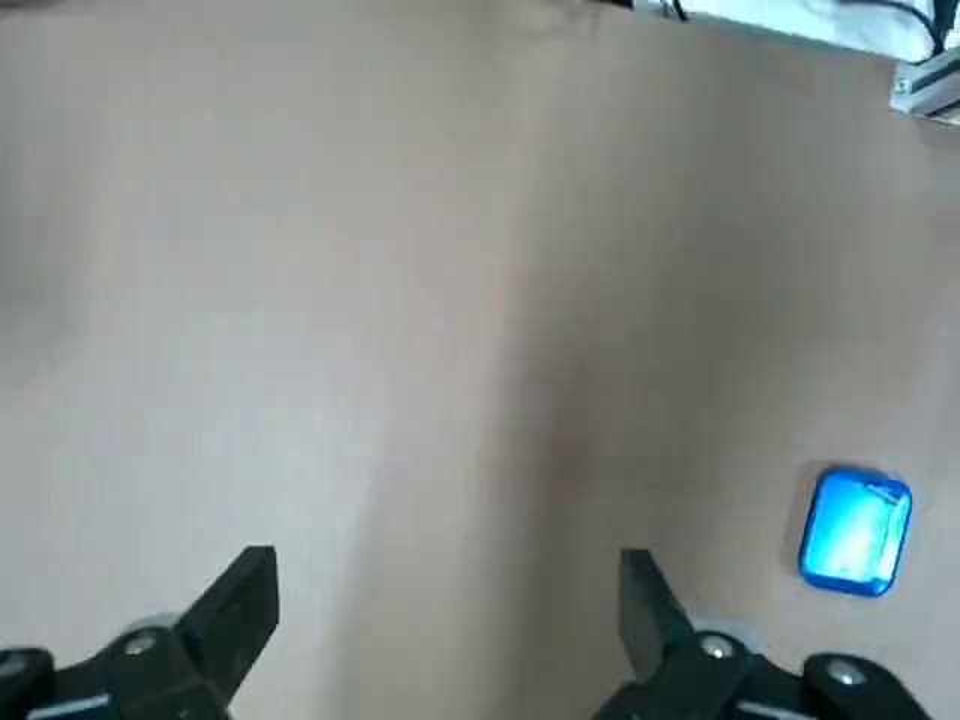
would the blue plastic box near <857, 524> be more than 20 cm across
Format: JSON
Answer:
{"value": false}
